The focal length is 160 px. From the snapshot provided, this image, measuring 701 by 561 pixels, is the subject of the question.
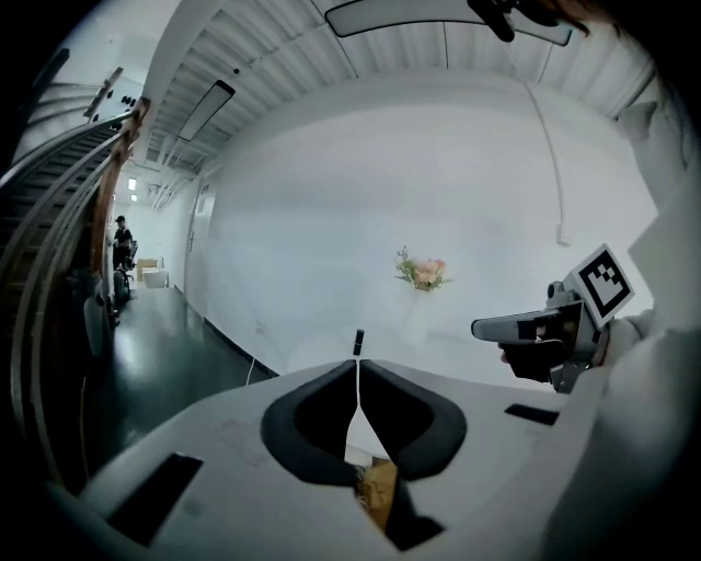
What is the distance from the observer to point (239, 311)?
4.233ft

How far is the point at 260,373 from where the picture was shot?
3.776 ft

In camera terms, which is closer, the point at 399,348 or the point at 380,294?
the point at 399,348

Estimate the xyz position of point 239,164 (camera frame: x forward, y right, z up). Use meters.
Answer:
(1.389, -1.253, 1.261)

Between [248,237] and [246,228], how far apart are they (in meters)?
0.09

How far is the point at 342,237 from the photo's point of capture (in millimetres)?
882

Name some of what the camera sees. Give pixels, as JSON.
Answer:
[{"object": "drawer", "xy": [378, 489]}]

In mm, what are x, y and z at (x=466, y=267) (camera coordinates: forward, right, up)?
(647, 494, 51)

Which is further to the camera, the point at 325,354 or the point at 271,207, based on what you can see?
the point at 271,207

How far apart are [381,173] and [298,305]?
904 millimetres

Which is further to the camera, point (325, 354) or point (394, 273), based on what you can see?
point (394, 273)

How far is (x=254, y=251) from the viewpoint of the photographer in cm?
118.9

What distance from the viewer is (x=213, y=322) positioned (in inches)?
61.22

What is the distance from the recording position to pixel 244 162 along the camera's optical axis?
1.34 meters

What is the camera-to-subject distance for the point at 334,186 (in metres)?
0.90

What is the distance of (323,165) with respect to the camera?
93.7 centimetres

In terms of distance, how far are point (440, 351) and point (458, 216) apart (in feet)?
1.91

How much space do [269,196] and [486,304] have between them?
5.040ft
